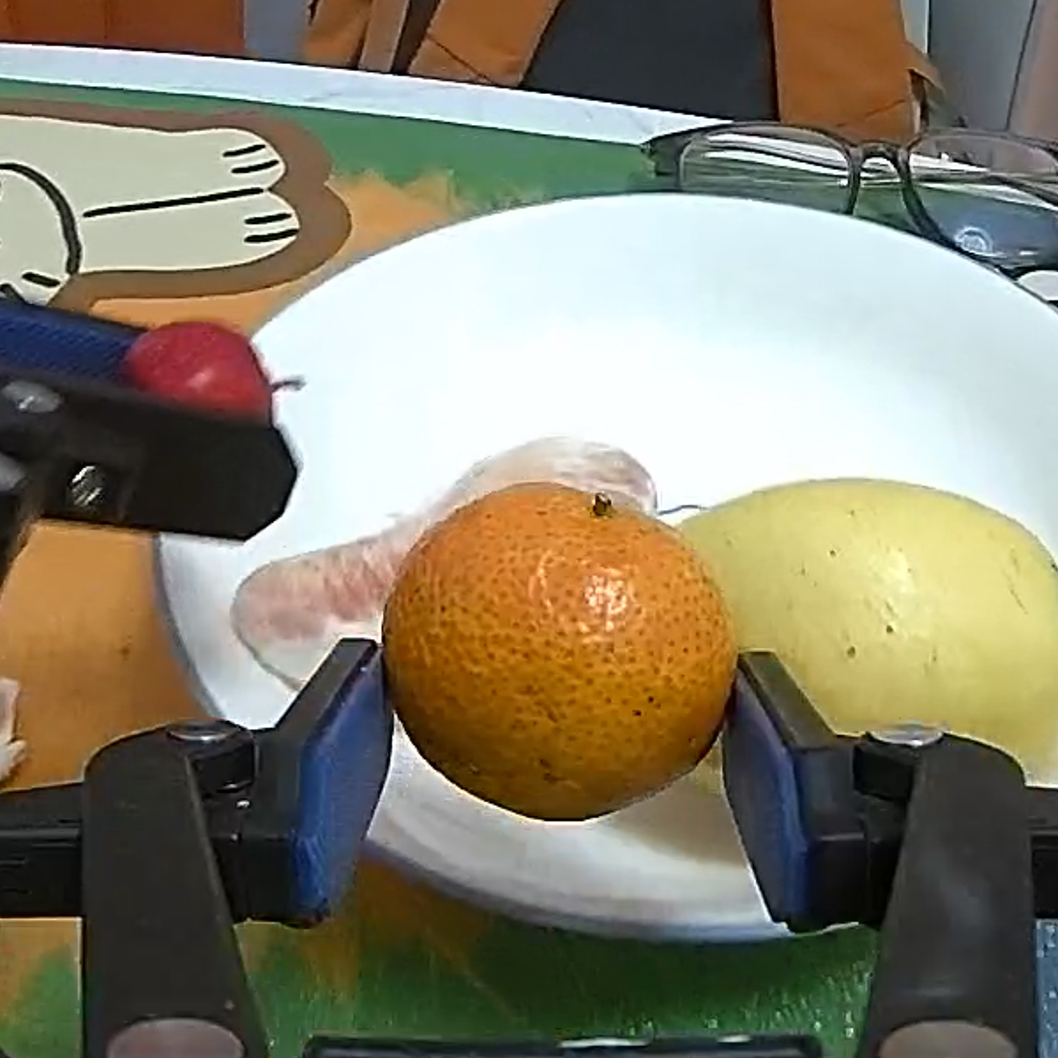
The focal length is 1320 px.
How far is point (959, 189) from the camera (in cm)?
39.6
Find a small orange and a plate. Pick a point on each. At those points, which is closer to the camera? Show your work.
Small orange: pixel (560, 638), depth ≈ 12.5 cm
Plate: pixel (726, 343), depth ≈ 32.1 cm
Compare the depths: 12.5 < 32.1
Closer to the camera: small orange
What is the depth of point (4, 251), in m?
0.402
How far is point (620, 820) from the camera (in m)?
0.210
